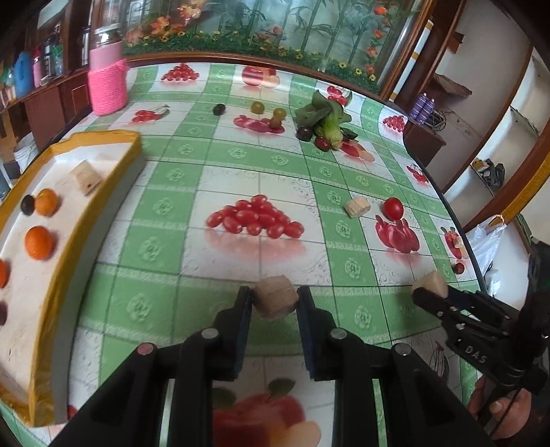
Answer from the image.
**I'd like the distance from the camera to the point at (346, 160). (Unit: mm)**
340

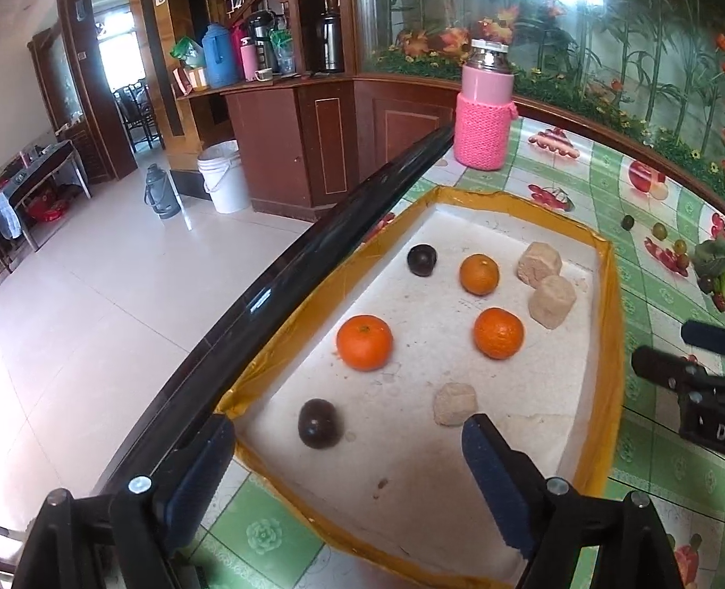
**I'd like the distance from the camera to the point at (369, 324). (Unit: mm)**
194

